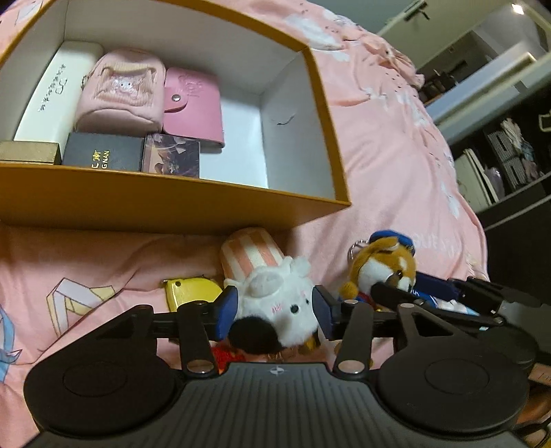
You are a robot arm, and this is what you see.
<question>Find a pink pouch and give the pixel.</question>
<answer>(120, 93)</answer>
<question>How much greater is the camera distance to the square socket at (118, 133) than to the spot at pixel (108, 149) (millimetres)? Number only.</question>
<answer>Not visible</answer>
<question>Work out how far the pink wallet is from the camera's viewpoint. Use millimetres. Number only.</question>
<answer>246</answer>
